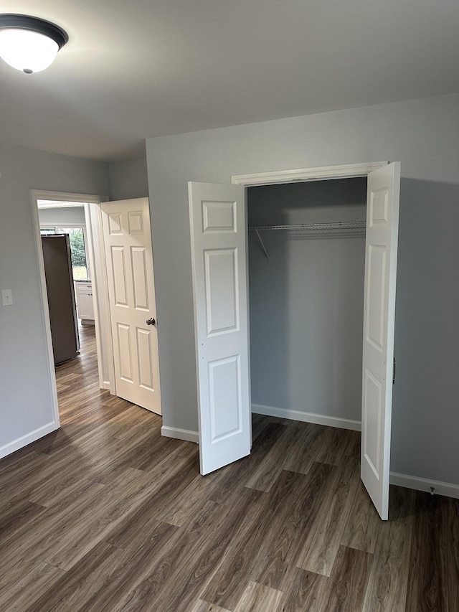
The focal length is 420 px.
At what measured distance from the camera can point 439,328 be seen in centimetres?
260

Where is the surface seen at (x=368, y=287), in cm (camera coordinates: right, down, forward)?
(87, -12, 261)

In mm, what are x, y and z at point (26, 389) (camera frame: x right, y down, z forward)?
(-1744, 713, 3586)

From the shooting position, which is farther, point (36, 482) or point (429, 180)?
point (36, 482)

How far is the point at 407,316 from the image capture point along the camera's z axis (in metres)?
2.67

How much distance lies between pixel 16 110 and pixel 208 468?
266 centimetres

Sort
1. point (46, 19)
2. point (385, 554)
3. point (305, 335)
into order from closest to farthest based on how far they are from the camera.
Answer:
1. point (46, 19)
2. point (385, 554)
3. point (305, 335)

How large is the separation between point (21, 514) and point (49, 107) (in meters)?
2.54

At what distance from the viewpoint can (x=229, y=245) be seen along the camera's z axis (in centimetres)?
296

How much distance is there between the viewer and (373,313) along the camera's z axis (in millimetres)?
2543

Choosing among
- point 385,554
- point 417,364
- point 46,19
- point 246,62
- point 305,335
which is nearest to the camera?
point 46,19

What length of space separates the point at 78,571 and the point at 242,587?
2.91 ft

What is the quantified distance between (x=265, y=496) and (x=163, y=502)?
685mm

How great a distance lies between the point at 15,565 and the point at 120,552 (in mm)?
563

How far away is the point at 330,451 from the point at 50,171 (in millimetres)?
3370

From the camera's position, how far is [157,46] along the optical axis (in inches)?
66.0

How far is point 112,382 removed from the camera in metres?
4.62

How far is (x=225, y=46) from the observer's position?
169 cm

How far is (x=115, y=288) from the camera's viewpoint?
14.0ft

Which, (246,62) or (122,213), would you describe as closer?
(246,62)

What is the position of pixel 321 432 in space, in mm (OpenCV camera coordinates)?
(810, 1115, 3674)

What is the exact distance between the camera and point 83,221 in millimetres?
7949
